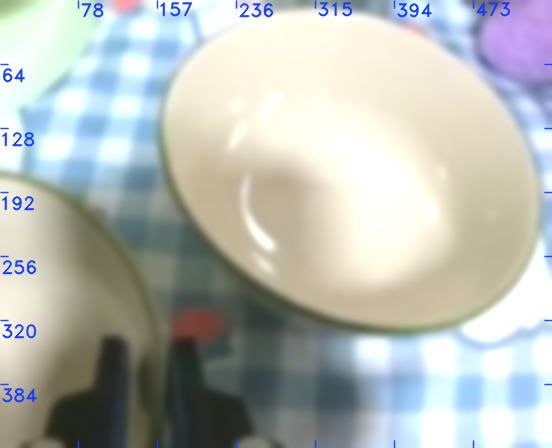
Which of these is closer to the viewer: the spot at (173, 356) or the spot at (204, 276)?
The spot at (173, 356) is closer to the camera.

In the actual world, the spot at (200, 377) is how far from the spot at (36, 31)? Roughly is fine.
About 223 mm.

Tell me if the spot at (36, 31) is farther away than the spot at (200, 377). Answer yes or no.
Yes.

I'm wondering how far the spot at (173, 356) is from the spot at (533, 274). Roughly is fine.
approx 183 mm

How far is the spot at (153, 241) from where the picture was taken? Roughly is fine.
I'd say 201 mm.

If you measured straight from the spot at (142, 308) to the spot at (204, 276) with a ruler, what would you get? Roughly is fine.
The distance is about 81 mm.

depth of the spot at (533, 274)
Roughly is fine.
The camera is 218 mm from the spot at (533, 274).

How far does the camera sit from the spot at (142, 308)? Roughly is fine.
116 mm, roughly.

